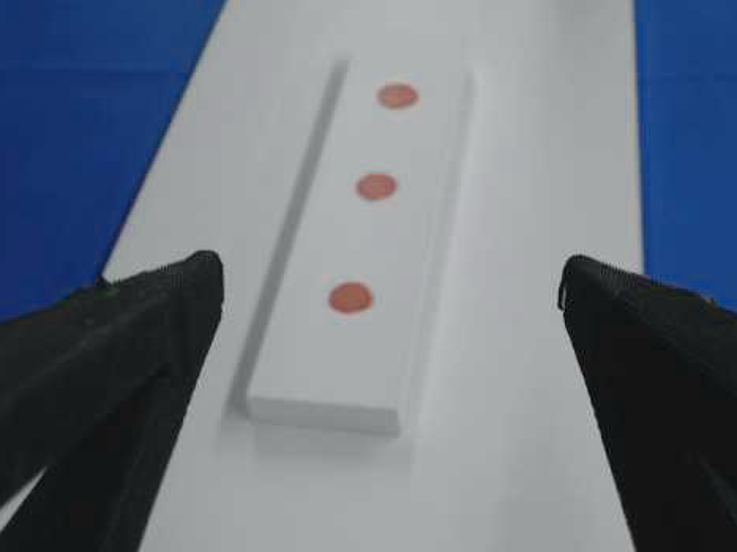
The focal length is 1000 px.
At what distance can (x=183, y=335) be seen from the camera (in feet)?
0.485

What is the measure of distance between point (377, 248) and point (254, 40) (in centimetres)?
19.0

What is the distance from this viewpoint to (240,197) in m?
0.444

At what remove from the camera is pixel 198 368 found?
158mm

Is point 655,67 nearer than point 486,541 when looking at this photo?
No

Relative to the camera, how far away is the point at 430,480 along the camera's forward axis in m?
0.339

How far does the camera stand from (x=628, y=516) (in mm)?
134

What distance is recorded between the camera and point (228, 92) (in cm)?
49.8

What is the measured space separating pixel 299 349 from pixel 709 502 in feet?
0.789

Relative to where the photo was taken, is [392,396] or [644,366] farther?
[392,396]

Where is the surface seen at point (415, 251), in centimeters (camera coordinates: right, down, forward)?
(1.8, -0.9, 38.7)

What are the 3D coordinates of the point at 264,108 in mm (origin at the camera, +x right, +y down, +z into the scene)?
(-51, -82, 487)

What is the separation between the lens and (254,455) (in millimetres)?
352

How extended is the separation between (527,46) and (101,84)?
0.220 metres

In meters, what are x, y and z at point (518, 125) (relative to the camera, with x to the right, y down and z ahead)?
(0.069, -0.070, 0.461)

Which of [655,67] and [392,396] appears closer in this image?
[392,396]

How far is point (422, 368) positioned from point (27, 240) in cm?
19.1

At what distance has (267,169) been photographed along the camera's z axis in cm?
45.6

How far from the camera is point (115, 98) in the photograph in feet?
1.669

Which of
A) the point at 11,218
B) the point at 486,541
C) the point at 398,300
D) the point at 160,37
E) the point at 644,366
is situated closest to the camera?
the point at 644,366

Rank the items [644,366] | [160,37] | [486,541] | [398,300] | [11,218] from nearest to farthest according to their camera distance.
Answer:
[644,366] < [486,541] < [398,300] < [11,218] < [160,37]

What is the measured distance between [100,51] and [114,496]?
447 millimetres

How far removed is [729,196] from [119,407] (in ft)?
1.128
